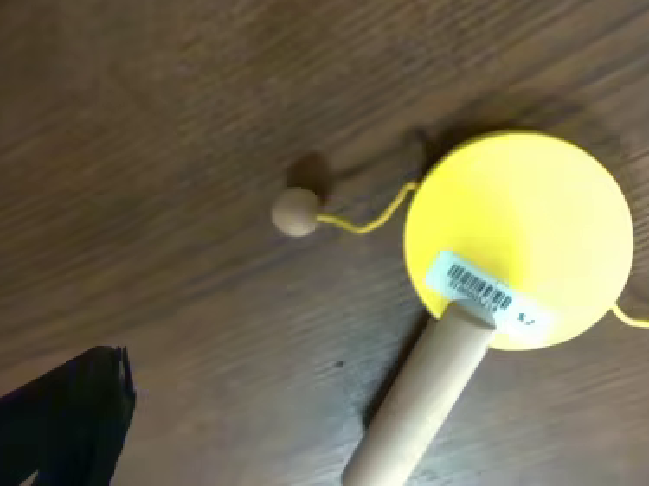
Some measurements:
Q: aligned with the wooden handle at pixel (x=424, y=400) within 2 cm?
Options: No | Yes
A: No
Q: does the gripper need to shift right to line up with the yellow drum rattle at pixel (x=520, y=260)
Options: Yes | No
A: Yes
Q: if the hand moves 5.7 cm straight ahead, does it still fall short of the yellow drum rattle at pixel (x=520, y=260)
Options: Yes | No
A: No
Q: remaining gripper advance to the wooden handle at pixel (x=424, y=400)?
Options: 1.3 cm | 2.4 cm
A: 2.4 cm
